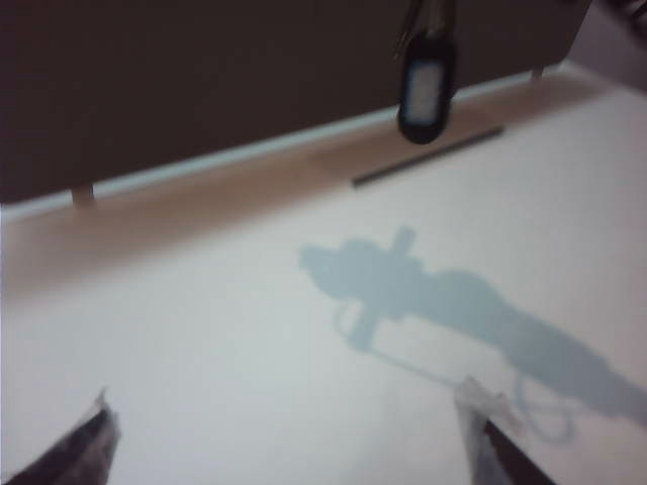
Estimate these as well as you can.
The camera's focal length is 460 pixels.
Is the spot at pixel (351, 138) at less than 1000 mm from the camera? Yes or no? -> Yes
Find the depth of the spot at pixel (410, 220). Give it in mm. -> 616 mm, roughly.
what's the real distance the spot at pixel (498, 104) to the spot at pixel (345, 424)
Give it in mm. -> Just about 793 mm.
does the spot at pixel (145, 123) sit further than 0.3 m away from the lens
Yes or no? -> Yes
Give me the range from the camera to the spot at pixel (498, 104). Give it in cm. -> The depth is 95.6 cm.
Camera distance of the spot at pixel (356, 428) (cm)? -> It's 38.8 cm away.
